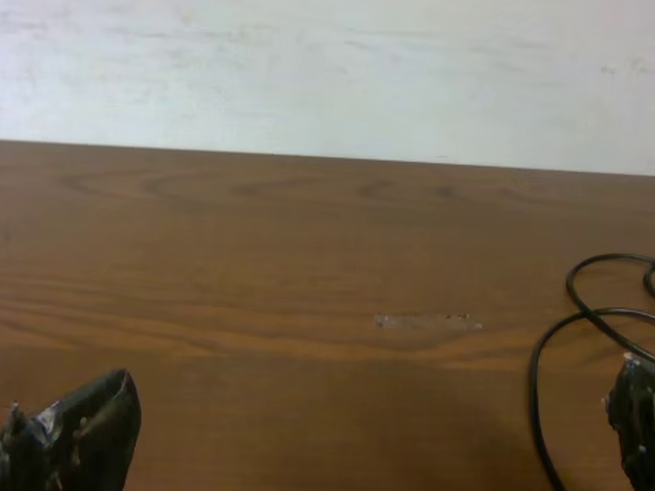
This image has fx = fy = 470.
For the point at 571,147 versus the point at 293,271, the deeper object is the point at 571,147.
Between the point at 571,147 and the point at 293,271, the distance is 410 mm.
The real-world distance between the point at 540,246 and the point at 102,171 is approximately 493 mm.
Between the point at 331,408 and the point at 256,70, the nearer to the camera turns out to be the point at 331,408.
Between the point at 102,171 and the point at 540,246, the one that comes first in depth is the point at 540,246.
